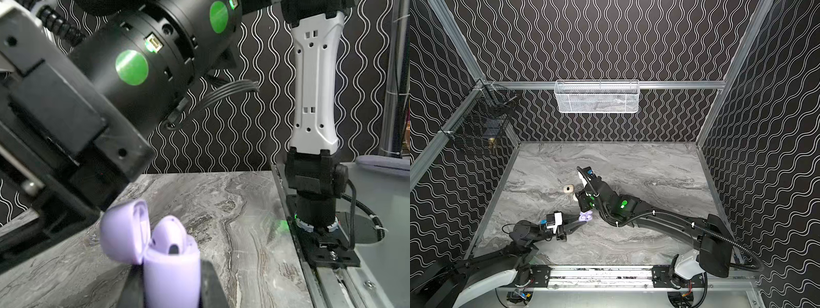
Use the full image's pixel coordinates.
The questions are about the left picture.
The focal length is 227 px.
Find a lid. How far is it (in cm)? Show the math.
Pixel: (124, 233)
Edge pixels: (99, 237), (150, 230)
Span in pixels = sqrt((150 - 99)^2 + (237 - 230)^2) = 51 px
True span ≈ 1.9 cm
Depth = focal length * true span / span in pixels = 227 * 1.9 / 51 = 8.5 cm
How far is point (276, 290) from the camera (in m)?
0.327
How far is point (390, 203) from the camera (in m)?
0.463
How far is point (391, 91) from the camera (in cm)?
56.9
